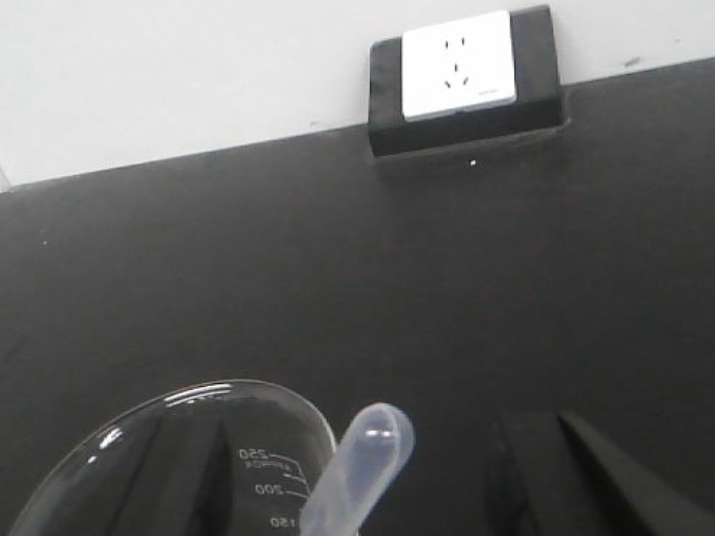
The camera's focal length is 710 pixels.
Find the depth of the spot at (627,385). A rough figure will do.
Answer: 12 inches.
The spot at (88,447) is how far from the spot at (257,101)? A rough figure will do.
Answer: 21 inches.
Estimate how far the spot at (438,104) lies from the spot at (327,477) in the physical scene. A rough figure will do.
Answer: 18 inches.
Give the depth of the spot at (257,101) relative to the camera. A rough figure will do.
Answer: 26 inches.
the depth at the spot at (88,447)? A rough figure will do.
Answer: 7 inches.
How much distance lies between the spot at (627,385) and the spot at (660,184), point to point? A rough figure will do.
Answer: 7 inches.
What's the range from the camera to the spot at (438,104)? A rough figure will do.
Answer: 22 inches.
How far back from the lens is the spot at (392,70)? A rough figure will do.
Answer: 23 inches.
